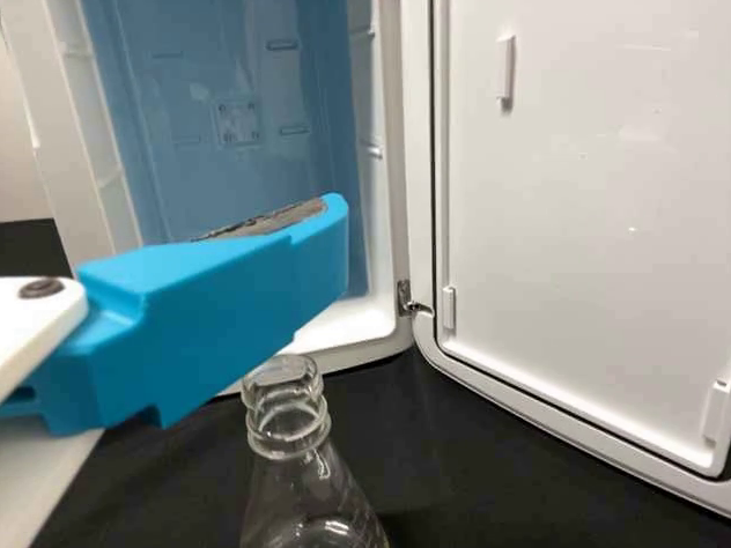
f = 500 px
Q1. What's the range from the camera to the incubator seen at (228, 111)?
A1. I'd say 54.1 centimeters.

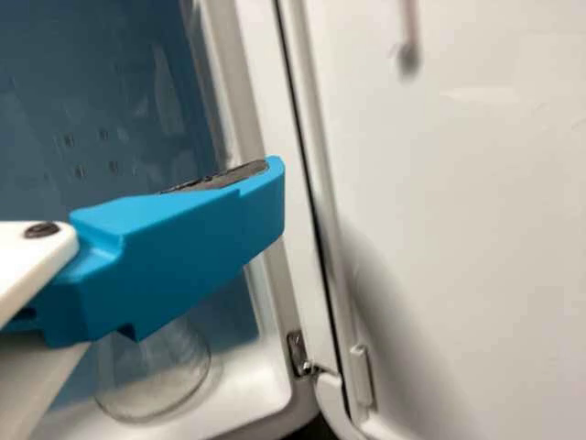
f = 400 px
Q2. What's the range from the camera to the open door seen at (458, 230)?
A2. I'd say 15.4 centimeters.

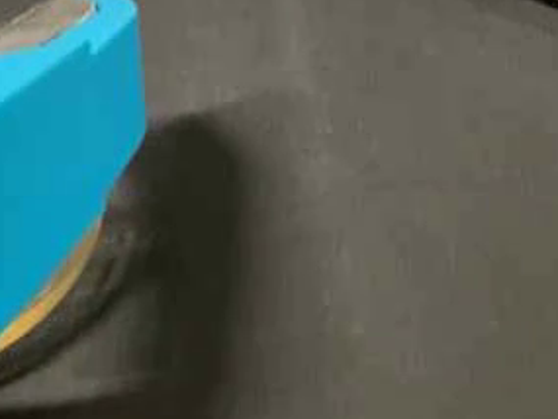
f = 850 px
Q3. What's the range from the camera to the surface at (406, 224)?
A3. I'd say 19.4 centimeters.

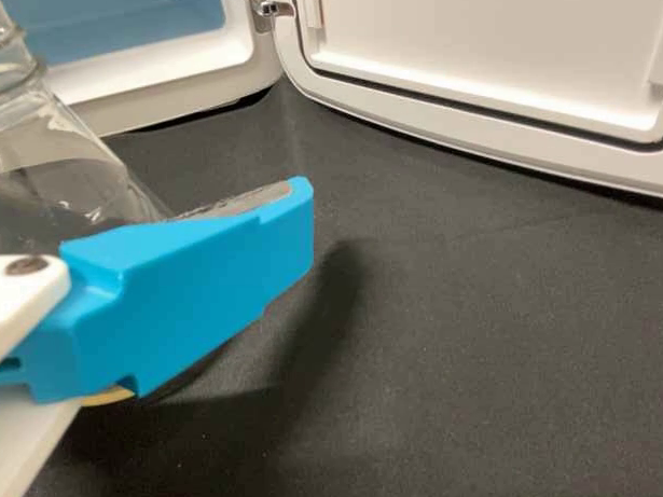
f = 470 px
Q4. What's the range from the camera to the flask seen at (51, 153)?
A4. I'd say 13.0 centimeters.

